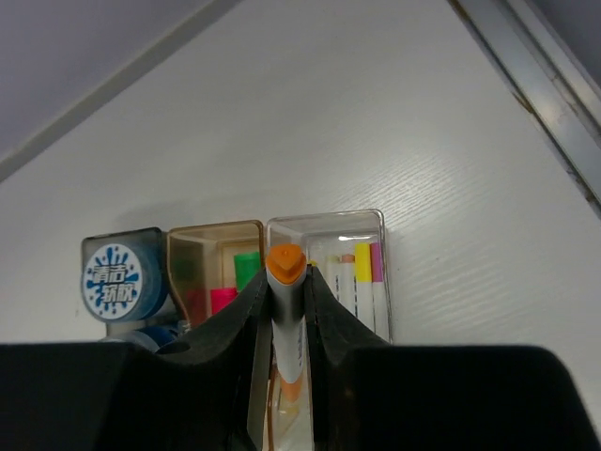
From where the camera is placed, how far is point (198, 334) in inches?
3.28

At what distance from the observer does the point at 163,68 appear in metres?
0.39

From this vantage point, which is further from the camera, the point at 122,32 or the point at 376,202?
the point at 122,32

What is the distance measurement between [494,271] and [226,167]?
0.800 feet

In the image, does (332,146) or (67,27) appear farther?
(67,27)

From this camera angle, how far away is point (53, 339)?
0.39 metres

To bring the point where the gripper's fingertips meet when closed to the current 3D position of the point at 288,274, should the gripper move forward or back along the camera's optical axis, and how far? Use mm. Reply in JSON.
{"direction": "back", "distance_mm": 28}

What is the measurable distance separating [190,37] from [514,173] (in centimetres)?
33.9

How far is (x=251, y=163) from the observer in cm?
34.3

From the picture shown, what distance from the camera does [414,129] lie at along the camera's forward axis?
0.993 ft

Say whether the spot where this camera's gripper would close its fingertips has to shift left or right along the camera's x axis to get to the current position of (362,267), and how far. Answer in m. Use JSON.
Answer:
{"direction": "right", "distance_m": 0.053}

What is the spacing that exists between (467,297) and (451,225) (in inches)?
2.19

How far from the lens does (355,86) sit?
1.058ft

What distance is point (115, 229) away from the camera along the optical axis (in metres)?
0.38

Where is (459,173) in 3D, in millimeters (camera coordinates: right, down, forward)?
(123, -43, 288)

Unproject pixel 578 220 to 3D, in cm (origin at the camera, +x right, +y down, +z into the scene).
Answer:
(19.7, -0.6, 26.1)

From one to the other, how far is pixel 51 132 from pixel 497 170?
18.74 inches

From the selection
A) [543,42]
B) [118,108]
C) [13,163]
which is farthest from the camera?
[13,163]

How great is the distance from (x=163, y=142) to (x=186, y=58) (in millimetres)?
91

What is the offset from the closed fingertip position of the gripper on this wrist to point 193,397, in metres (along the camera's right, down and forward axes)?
(-0.009, 0.004, -0.099)

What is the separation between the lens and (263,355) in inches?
4.08

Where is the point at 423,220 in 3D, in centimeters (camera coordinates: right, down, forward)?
(9.5, -0.6, 29.2)

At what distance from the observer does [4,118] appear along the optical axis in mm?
413

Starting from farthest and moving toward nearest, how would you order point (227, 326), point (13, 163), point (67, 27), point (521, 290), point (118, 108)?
point (13, 163)
point (118, 108)
point (67, 27)
point (521, 290)
point (227, 326)

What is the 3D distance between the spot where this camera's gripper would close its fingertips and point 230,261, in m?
0.20

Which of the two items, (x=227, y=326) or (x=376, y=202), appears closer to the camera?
(x=227, y=326)

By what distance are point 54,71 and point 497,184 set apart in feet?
1.45
